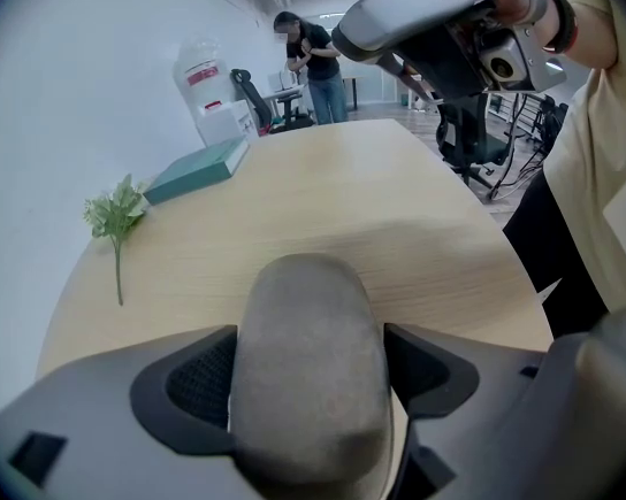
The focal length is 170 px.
The spot at pixel (233, 258) sits 200mm from the camera.
From the lens, the spot at pixel (442, 282) is about 139mm away.
Seen from the camera, the spot at pixel (424, 139) lies at a depth of 2087mm.
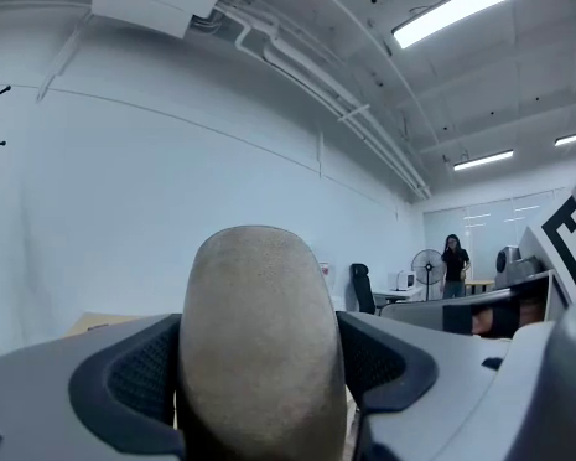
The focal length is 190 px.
The spot at pixel (389, 72) sits 2470mm from the camera.
From the lens, the spot at pixel (278, 68) is about 1480mm away.
Seen from the camera, the spot at pixel (288, 122) lies at a depth of 2094mm.
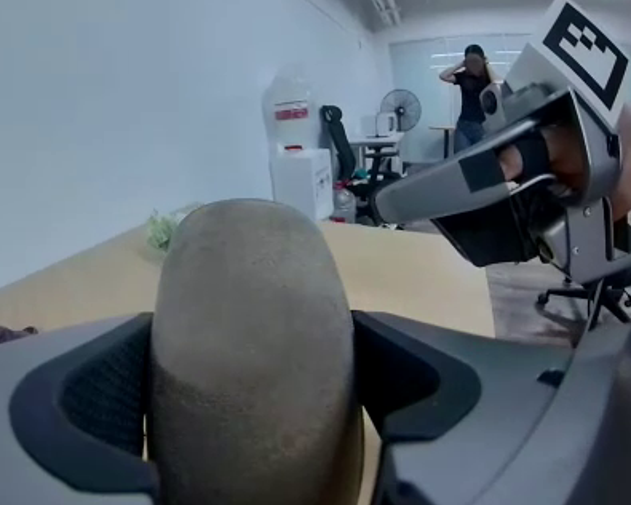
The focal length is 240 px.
The spot at pixel (329, 37) sits 2102mm from the camera.
From the lens, the spot at pixel (144, 157) is about 754mm away.
Seen from the camera, the spot at pixel (377, 264) lies at a depth of 542mm.
